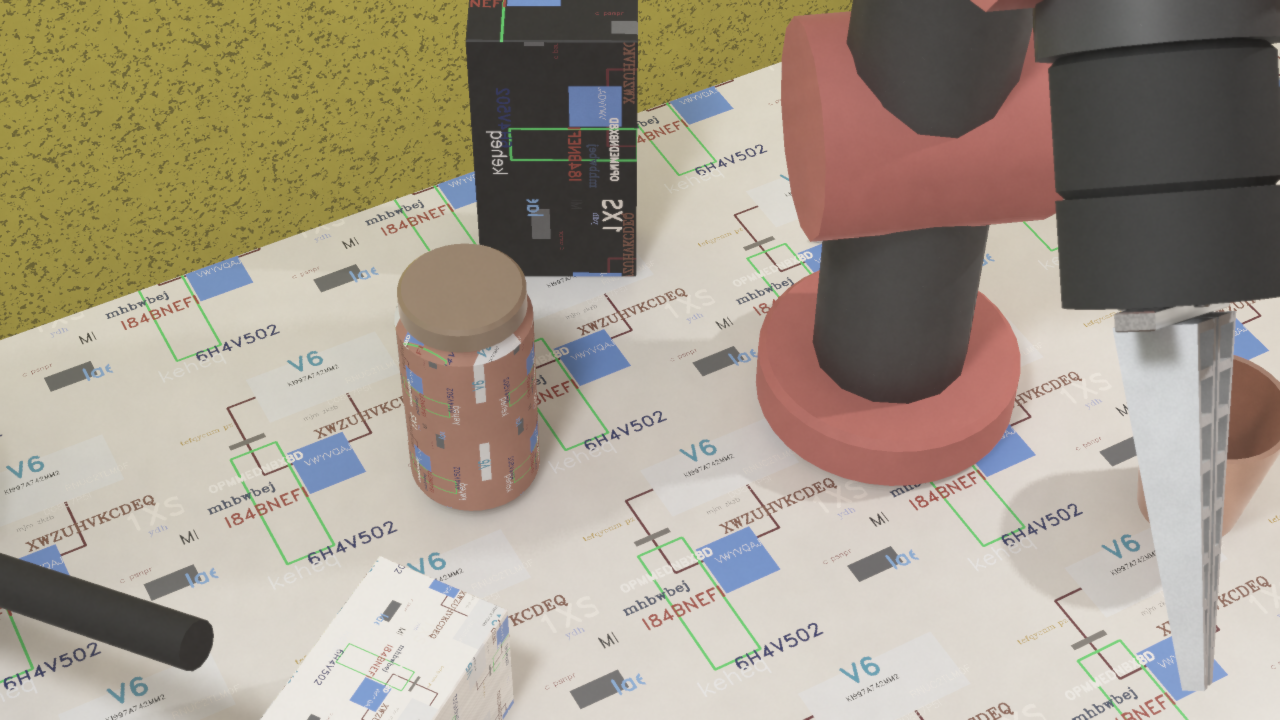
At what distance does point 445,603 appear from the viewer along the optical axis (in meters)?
0.955

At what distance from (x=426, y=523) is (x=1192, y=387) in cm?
50.5

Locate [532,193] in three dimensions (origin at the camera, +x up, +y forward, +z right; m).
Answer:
(0.090, 1.153, -0.058)

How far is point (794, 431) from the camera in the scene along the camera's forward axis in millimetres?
1100

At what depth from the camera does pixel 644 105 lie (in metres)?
1.816

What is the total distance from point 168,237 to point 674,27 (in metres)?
0.449

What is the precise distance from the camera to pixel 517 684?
1017 millimetres

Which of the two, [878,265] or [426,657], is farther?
[878,265]

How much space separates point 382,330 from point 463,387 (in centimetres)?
17.4

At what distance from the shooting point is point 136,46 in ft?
4.970

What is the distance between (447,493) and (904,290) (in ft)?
0.819

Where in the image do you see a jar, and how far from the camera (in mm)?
(468, 376), 1006 mm

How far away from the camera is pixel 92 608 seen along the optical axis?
0.879m

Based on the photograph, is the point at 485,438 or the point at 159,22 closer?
the point at 485,438

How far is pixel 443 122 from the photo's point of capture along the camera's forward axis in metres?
1.713

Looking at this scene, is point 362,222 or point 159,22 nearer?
point 362,222

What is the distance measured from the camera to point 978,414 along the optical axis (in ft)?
3.568

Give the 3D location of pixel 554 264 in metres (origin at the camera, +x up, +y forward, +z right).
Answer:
(0.053, 1.193, -0.048)
